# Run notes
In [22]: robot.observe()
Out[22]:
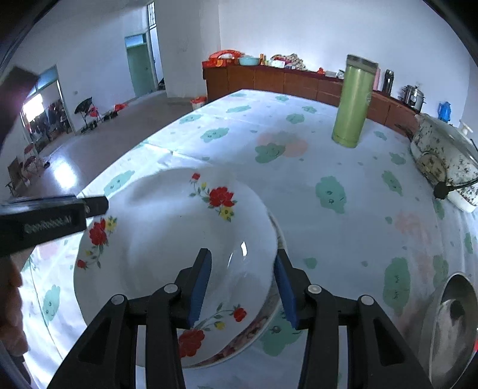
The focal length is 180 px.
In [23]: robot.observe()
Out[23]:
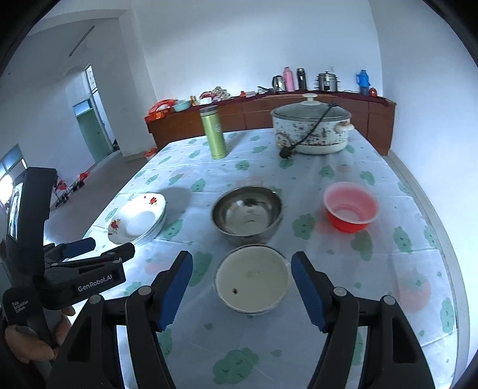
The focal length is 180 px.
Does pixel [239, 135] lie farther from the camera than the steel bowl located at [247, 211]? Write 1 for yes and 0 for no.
1
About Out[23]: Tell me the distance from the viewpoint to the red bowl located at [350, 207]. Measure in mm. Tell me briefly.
342 millimeters.
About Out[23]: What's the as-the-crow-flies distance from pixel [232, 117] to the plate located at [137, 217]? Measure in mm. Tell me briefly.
It comes to 2185 millimeters.
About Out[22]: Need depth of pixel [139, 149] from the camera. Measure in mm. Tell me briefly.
Approximately 330 millimeters.
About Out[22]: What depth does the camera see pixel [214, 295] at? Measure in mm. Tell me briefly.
The camera is 127 millimeters from pixel [214, 295].
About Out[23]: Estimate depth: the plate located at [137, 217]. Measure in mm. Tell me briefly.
The camera is 440 millimeters from the plate located at [137, 217].
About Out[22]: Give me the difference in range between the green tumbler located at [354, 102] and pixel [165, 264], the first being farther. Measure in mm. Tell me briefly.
Around 96 millimeters deeper.
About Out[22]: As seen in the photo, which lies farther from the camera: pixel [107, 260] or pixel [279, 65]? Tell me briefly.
I'd go with pixel [279, 65].
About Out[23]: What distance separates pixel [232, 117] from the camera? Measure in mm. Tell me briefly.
Depth: 2252 millimeters.
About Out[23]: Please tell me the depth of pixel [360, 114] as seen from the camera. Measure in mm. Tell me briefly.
About 1717 millimeters.
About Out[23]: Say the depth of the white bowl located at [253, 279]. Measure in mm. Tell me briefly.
It's roughly 278 millimeters from the lens.
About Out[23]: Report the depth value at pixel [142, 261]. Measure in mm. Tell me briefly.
Depth: 345 millimeters.
